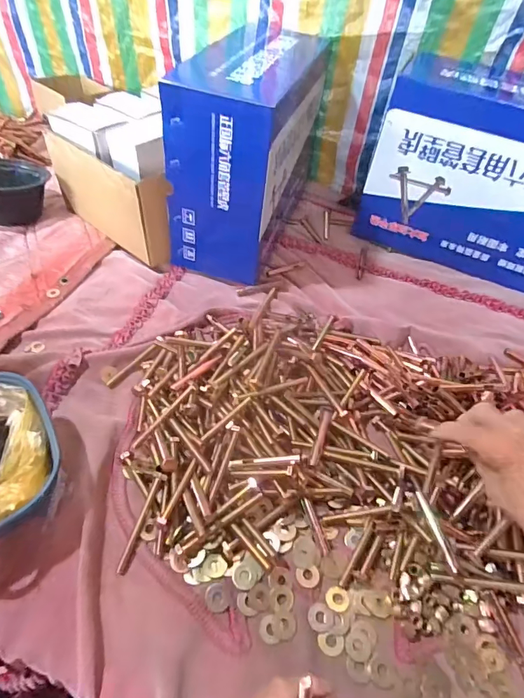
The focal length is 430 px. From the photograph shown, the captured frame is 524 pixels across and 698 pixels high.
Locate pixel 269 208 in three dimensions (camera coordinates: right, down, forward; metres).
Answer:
(0.013, -0.226, 0.687)

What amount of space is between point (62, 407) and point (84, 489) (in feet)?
0.425

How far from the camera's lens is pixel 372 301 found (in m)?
0.768

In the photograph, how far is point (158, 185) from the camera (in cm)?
66.6

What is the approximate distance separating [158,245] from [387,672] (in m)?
0.654

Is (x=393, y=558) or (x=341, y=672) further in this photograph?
(x=393, y=558)

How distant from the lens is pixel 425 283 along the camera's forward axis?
0.795 meters

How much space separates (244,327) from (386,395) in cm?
22.1

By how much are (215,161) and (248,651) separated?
1.944 ft

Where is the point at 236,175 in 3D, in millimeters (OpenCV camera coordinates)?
(-38, -253, 623)

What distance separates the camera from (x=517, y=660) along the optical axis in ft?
1.350

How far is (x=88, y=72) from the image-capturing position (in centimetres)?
101.5

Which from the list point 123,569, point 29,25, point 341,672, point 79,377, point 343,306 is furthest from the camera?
point 29,25

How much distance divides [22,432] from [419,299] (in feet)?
2.132

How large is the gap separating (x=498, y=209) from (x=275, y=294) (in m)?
0.407

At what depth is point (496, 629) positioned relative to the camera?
424 millimetres

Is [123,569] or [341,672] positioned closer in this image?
[341,672]

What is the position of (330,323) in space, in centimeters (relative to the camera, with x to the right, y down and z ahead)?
(10.8, -4.0, 67.6)

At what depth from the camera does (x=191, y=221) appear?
69.3 cm

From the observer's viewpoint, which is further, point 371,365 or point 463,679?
point 371,365

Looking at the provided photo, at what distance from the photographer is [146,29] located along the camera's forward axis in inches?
35.31

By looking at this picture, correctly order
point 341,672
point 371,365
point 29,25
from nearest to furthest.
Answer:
point 341,672 → point 371,365 → point 29,25

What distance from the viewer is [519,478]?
368 millimetres
